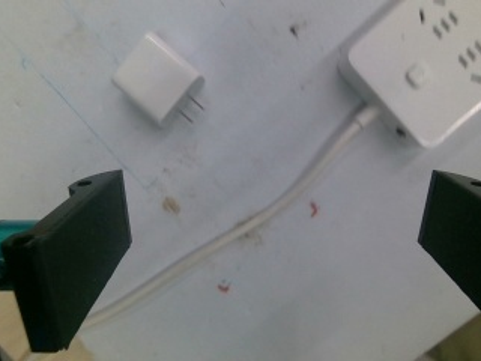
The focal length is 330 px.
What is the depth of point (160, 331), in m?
0.270
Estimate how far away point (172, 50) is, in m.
0.229
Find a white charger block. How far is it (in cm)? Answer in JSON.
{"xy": [157, 78], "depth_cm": 22.8}
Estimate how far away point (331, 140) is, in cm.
24.6
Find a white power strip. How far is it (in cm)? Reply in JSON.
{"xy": [445, 51], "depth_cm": 20.8}
